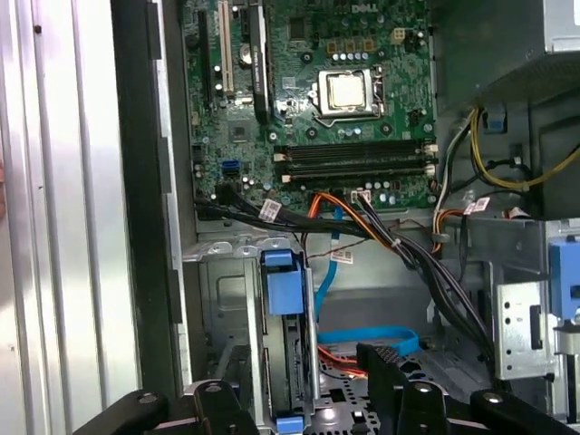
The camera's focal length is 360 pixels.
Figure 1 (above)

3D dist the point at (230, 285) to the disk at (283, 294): 0.17 metres.
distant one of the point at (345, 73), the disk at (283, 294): The point at (345, 73).
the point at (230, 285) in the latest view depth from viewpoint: 0.38 metres.
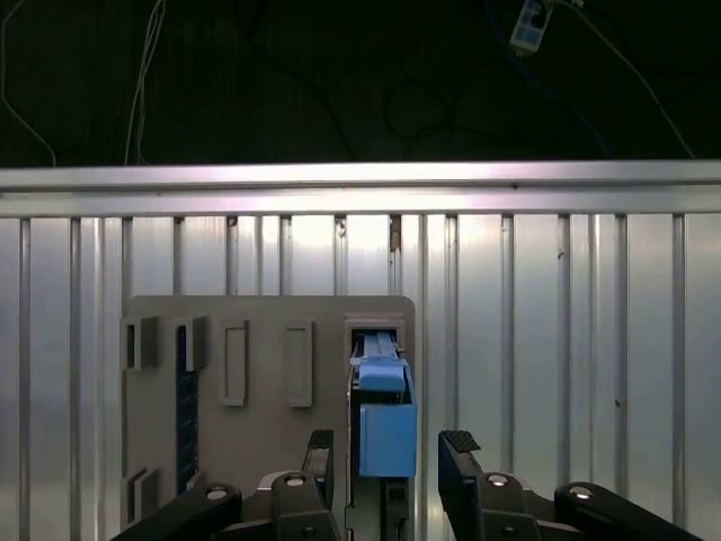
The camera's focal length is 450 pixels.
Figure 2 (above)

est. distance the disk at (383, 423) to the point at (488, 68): 1.16 metres.
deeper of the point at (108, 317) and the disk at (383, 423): The point at (108, 317).
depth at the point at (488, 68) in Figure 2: 1.11 metres.
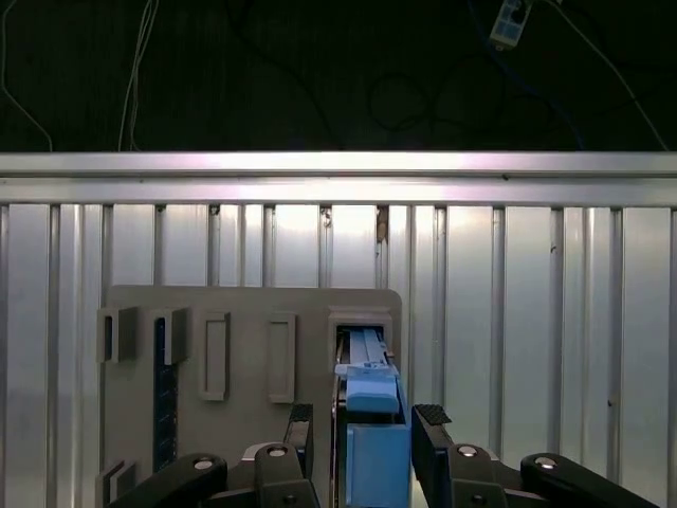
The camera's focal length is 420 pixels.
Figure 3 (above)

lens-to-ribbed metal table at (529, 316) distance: 0.29 metres.
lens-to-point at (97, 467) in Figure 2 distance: 0.33 metres.
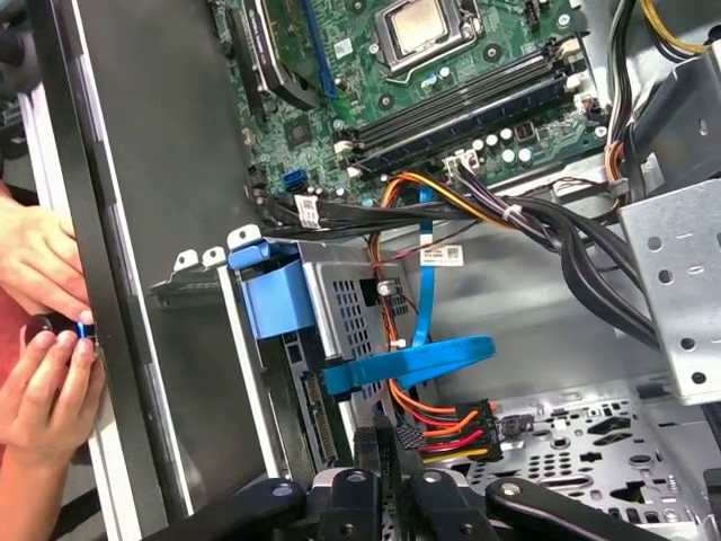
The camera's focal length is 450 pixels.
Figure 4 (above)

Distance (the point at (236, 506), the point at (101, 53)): 0.24 metres.
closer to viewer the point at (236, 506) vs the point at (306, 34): The point at (236, 506).
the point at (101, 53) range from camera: 0.23 metres.
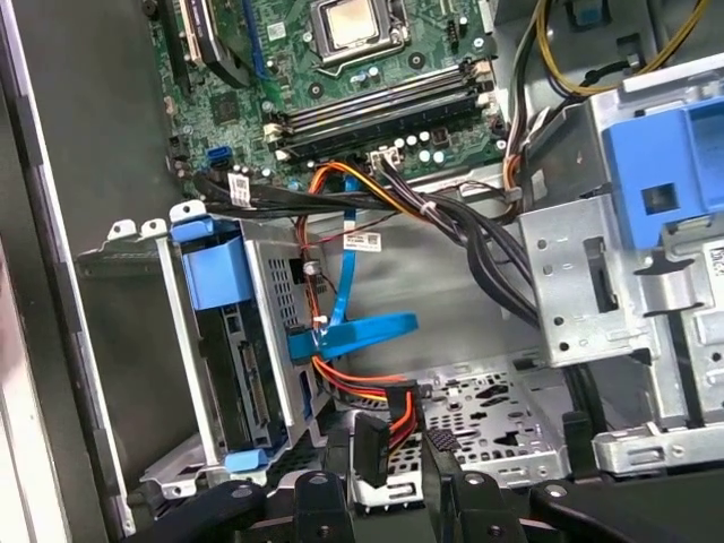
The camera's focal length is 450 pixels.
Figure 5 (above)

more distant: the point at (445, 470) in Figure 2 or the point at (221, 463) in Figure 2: The point at (221, 463) in Figure 2.
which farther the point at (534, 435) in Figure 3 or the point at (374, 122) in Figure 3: The point at (374, 122) in Figure 3.
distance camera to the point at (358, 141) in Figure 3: 1.09 metres.
